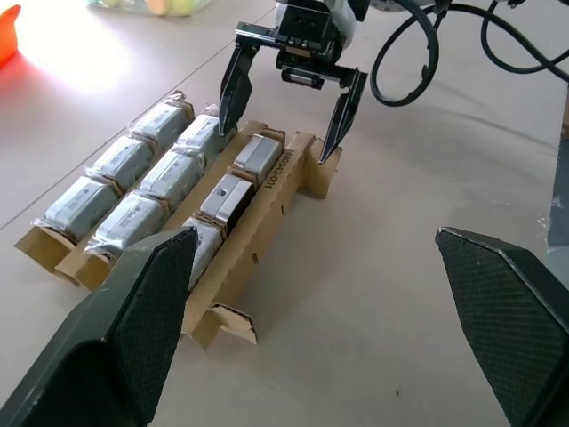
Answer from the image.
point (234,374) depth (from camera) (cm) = 20.3
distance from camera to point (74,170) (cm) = 31.6
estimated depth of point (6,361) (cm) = 21.3
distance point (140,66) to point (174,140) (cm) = 19.3
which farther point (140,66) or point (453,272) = point (140,66)
